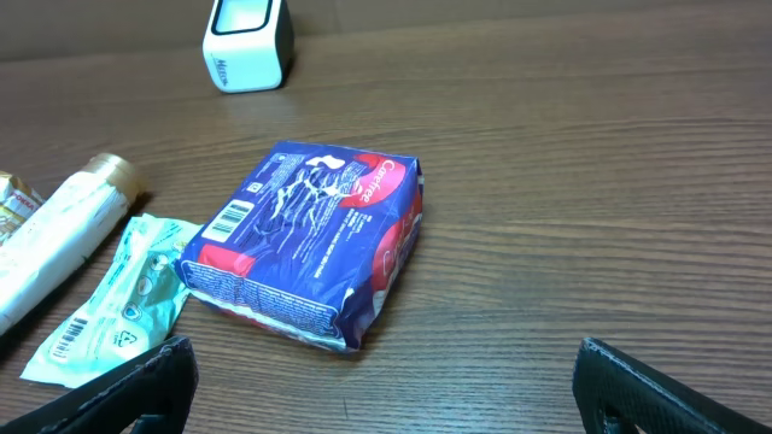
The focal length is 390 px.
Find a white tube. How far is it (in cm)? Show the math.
Location: (52, 245)
Endpoints: (32, 217), (80, 264)
Size in the image = √((80 - 32)² + (264 - 217)²) = 67 px
Actual size ≈ 5.0 cm
Depth = focal length · actual size / size in the image = 390 · 5.0 / 67 = 29.1 cm
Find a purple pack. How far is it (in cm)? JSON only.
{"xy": [293, 259], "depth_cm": 21.6}
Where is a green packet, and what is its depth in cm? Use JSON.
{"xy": [122, 323], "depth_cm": 23.2}
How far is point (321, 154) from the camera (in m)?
0.279
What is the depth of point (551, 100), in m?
0.387
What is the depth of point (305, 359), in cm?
23.5
